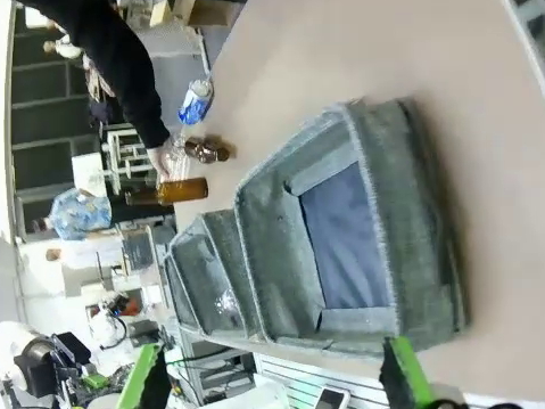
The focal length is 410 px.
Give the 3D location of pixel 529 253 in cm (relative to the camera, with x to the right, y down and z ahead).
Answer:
(19.6, 3.4, 26.8)

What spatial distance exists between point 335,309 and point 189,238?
408 mm

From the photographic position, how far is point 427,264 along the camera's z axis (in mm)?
314

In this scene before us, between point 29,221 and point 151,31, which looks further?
point 29,221

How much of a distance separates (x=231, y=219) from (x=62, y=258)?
553.1cm

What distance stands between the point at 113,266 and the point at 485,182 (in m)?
5.234

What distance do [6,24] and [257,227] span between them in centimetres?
667.1

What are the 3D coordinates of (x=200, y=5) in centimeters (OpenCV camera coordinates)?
(-52.2, -148.0, 276.2)

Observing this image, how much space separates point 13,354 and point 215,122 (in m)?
0.599

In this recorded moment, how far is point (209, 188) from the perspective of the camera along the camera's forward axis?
0.953 meters

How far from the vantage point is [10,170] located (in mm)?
5267

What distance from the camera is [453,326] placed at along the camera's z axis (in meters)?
0.325

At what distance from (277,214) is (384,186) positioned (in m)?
0.290

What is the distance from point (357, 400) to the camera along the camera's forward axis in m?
0.737

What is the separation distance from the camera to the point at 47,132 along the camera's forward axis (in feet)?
18.250

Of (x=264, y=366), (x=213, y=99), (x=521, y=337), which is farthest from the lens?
(x=264, y=366)

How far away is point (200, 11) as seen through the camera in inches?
109.08

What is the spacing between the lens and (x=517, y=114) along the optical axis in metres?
0.263

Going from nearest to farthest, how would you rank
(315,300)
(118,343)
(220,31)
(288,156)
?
(288,156)
(315,300)
(118,343)
(220,31)

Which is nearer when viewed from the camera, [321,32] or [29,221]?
[321,32]

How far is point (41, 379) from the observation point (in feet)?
1.796

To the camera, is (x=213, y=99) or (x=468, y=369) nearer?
(x=468, y=369)

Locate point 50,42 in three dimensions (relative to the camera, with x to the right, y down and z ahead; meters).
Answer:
(-3.426, -2.573, 5.403)
